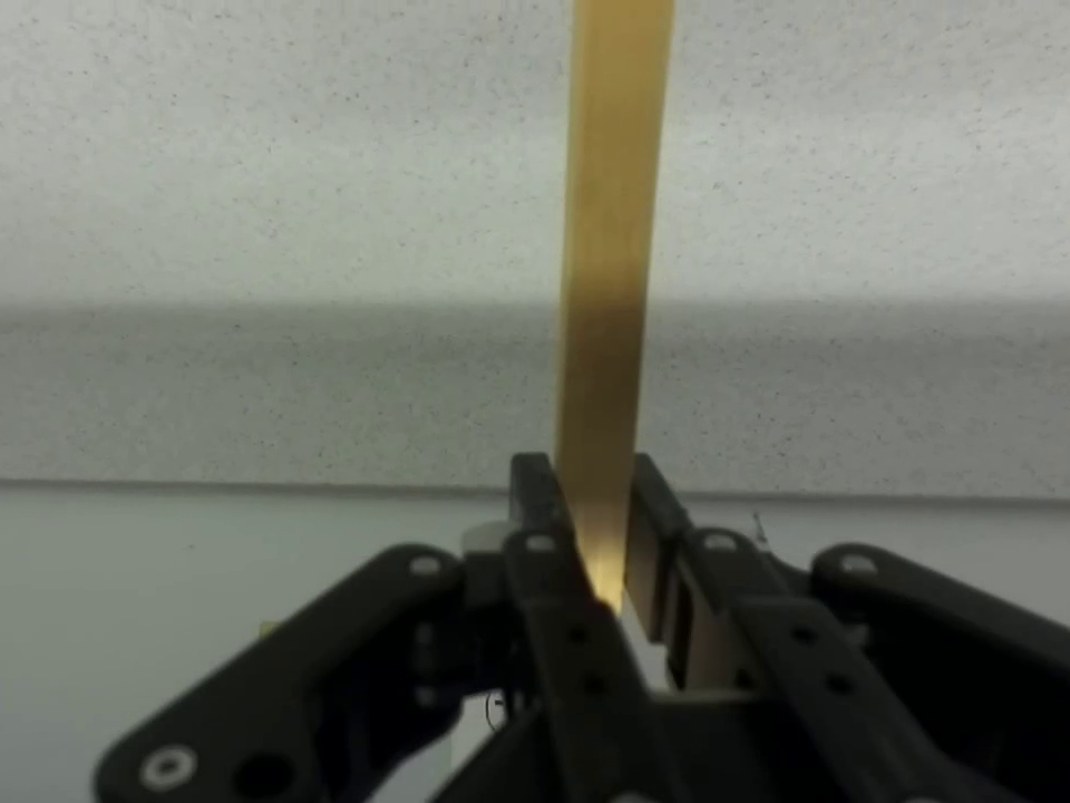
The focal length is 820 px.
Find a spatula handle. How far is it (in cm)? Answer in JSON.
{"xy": [611, 201], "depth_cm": 13.1}
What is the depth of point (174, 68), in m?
0.33
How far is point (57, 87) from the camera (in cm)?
34.3
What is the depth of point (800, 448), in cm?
45.9
